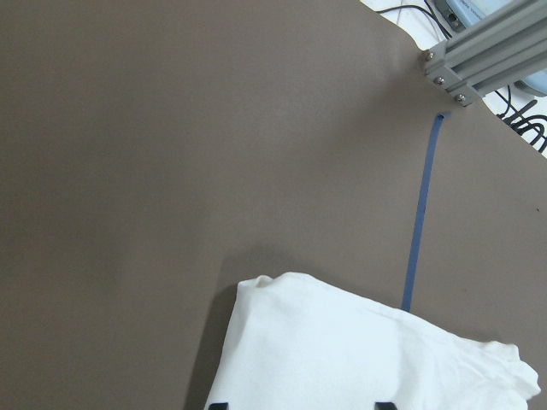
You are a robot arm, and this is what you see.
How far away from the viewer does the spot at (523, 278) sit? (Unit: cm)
Around 41.7 cm
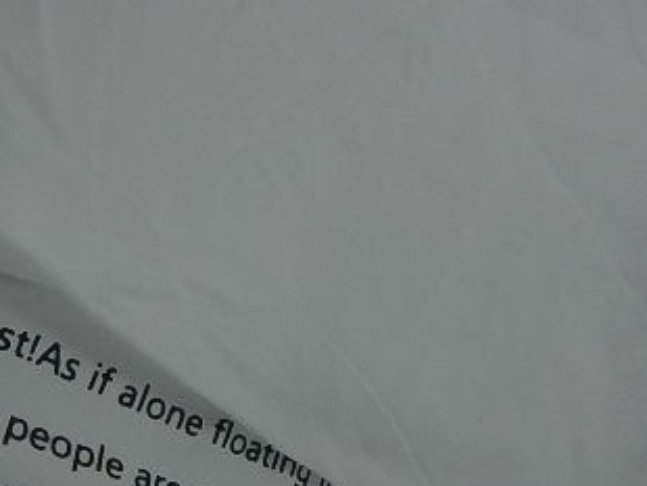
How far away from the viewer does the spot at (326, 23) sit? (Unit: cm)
Around 34.9 cm
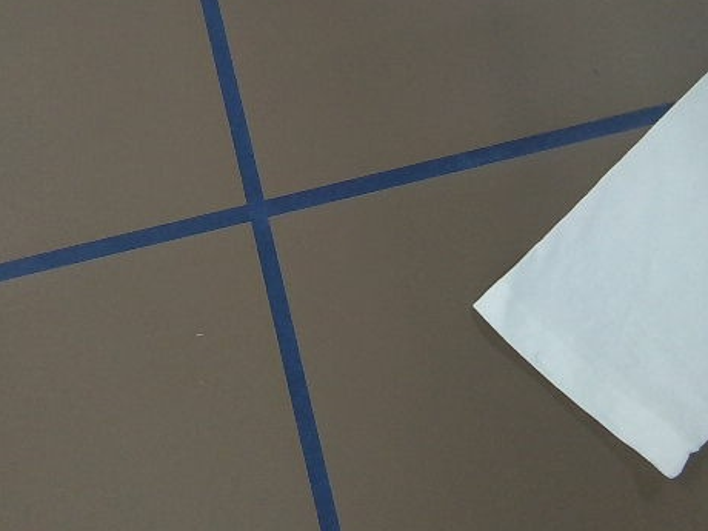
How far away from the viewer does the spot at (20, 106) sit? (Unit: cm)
Around 39.9 cm
